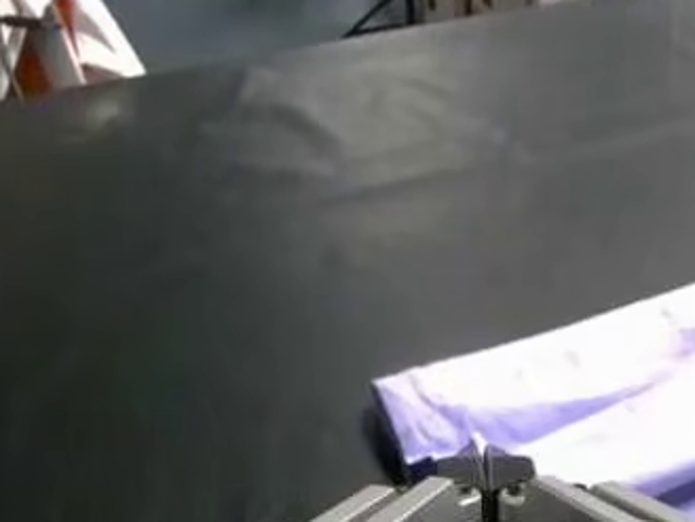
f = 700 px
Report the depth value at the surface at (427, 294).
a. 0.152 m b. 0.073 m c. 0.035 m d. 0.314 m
d
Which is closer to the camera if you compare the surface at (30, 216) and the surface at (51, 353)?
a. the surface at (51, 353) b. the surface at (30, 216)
a
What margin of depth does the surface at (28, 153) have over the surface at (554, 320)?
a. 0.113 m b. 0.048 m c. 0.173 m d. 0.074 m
c
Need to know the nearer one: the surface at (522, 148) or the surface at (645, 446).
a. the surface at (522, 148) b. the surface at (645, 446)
b
